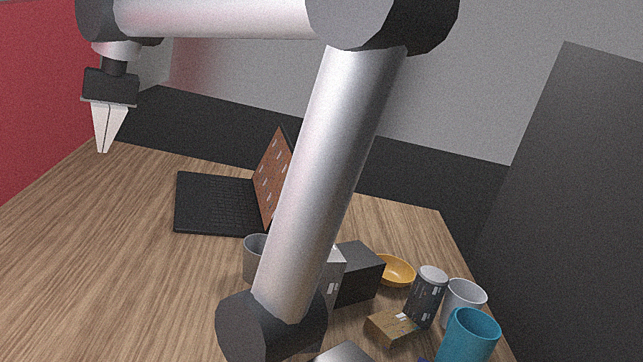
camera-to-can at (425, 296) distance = 95.5 cm
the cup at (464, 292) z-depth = 104.4 cm
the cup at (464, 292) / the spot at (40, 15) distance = 108.0 cm
